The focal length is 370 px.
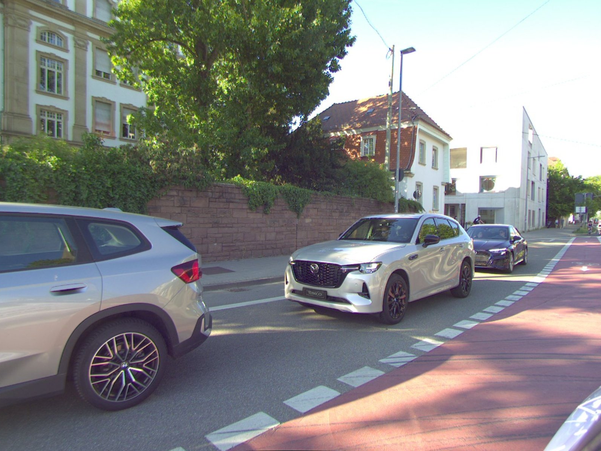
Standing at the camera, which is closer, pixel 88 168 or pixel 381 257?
pixel 381 257

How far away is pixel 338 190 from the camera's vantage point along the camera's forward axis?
18099 mm

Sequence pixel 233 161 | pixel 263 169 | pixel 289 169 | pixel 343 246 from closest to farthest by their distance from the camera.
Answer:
pixel 343 246
pixel 233 161
pixel 263 169
pixel 289 169

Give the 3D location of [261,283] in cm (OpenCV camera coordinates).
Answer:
(-95, 138, 921)

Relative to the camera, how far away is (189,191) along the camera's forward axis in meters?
10.9

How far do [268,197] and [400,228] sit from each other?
5.73 m

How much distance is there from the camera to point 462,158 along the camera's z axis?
150 feet

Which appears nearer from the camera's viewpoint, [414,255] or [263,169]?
[414,255]

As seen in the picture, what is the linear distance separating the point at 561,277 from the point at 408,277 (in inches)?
265

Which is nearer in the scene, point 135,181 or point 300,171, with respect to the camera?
point 135,181

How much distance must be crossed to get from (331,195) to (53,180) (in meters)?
10.6

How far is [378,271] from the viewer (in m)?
5.31

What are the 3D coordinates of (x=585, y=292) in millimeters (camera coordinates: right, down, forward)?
(6069, 1372, 8121)

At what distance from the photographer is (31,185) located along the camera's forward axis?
26.6 ft

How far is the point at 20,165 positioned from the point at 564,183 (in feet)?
268

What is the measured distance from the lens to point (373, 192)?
65.4ft

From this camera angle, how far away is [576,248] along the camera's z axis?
19614 mm

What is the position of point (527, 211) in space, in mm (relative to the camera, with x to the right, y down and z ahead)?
(26535, -1606, 44368)

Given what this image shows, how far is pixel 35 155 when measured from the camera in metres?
8.66

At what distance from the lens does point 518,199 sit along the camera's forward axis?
4185cm

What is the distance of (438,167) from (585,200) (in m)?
39.7

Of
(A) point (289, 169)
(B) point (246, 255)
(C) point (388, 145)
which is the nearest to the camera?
(B) point (246, 255)

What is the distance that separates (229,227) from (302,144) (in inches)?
359
